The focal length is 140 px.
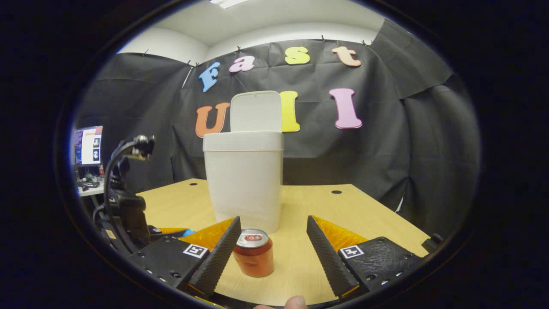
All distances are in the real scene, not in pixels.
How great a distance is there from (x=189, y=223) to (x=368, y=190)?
0.941 metres

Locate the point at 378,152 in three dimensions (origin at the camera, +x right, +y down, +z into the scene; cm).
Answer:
(61.1, -5.1, 65.3)

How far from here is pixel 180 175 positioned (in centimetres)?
99.2

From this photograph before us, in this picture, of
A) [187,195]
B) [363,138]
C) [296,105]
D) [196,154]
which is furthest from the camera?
[196,154]

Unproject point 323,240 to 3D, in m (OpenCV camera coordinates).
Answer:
(0.039, 0.075, 0.089)

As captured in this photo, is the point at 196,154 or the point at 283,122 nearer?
the point at 283,122

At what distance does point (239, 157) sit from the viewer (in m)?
0.300

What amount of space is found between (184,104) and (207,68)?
48.8 centimetres

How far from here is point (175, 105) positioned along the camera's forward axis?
0.968 meters

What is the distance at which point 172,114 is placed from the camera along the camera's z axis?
3.126 feet

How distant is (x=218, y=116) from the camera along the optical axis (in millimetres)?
900

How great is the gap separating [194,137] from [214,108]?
0.315 meters

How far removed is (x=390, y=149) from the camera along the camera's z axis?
619 millimetres

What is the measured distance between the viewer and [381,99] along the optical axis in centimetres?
58.8

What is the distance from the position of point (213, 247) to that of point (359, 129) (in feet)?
2.766

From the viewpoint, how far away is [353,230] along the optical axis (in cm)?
30.3

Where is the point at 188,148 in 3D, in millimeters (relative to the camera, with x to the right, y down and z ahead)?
(-713, -102, 954)

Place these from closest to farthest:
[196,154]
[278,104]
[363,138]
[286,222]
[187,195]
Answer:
[286,222] < [278,104] < [187,195] < [363,138] < [196,154]

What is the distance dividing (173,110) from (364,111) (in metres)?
1.563

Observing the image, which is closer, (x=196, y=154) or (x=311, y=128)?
(x=311, y=128)

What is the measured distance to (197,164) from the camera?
3.107 feet

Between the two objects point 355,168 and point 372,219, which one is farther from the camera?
point 355,168

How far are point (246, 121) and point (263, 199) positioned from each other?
0.325 meters
